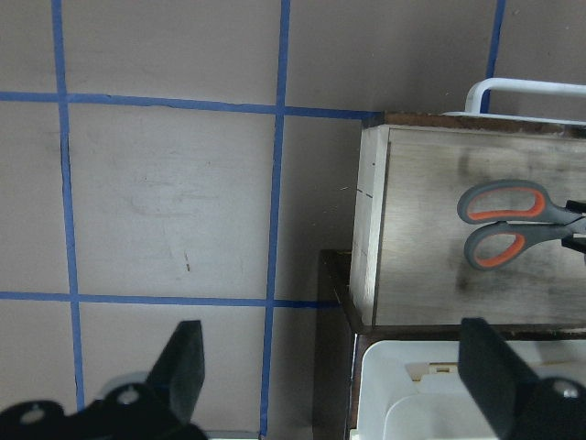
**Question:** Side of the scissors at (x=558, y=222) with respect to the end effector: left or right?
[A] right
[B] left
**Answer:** A

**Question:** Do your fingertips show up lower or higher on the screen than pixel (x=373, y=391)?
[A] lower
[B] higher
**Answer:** B

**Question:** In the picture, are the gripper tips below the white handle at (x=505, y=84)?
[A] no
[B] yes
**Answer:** B

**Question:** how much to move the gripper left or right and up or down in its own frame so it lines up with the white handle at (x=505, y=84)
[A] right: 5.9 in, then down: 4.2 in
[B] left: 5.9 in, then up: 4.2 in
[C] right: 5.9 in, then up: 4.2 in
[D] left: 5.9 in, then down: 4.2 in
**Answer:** C

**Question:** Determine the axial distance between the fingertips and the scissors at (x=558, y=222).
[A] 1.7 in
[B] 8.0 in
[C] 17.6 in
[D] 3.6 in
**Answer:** B

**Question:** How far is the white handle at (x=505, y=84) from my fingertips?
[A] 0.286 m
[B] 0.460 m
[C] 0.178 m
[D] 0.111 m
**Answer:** A

